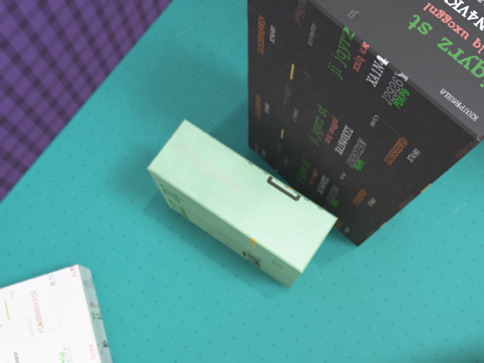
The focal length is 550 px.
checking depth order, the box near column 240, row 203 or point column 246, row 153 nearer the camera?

box near column 240, row 203

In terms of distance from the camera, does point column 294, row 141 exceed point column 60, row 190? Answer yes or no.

no

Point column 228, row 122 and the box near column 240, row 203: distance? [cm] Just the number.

10.2

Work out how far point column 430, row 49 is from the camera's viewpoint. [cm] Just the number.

15.2

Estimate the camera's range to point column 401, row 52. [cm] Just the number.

15.2

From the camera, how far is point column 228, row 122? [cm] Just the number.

33.1

